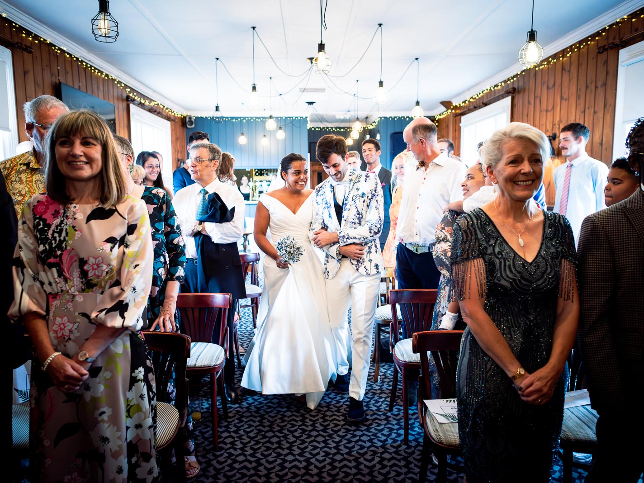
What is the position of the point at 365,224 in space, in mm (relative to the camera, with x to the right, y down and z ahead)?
(314, -123, 2810)

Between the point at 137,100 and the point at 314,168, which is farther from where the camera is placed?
the point at 314,168

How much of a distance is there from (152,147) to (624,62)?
977cm

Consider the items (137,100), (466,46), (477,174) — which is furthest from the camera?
(137,100)

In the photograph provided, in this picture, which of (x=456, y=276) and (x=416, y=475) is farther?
(x=416, y=475)

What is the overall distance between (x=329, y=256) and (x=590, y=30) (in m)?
5.73

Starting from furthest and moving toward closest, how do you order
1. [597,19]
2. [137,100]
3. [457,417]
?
[137,100] > [597,19] > [457,417]

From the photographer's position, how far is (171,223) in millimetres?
2248

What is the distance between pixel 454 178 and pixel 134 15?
4.73m

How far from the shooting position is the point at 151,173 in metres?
4.14

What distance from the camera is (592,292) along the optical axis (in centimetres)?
143

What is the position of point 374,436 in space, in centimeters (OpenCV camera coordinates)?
(35, 130, 259)

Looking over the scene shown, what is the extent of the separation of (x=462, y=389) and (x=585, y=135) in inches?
181

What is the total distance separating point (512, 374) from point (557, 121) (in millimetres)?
6632

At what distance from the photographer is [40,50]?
547 centimetres

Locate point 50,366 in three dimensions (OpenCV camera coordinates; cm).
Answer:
(-92, 43, 131)

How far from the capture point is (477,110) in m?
9.61

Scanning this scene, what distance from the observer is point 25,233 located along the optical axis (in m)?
1.37

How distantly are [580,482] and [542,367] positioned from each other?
115 centimetres

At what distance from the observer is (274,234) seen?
10.3 feet

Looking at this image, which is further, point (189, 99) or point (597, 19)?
point (189, 99)

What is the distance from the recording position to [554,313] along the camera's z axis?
1.49 m

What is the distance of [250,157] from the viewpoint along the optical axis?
12.6 meters
